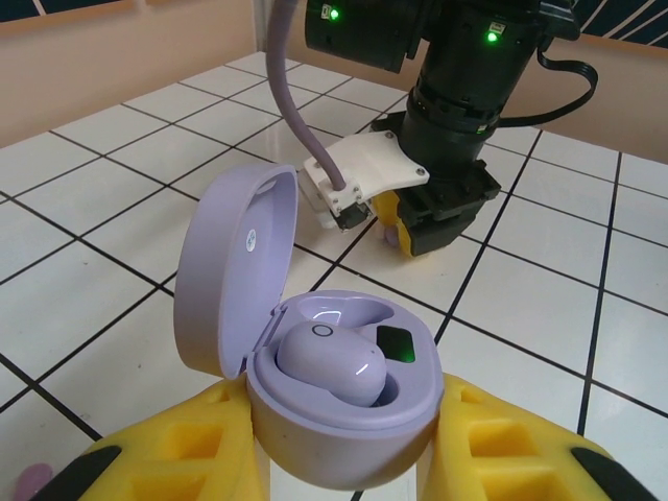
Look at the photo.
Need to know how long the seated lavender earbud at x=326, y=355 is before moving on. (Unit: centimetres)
2.2 centimetres.
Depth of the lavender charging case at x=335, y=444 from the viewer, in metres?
0.068 metres.
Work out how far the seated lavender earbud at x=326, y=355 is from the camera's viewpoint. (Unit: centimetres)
7.7 centimetres.
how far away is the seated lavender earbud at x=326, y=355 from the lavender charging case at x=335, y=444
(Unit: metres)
0.016 metres.
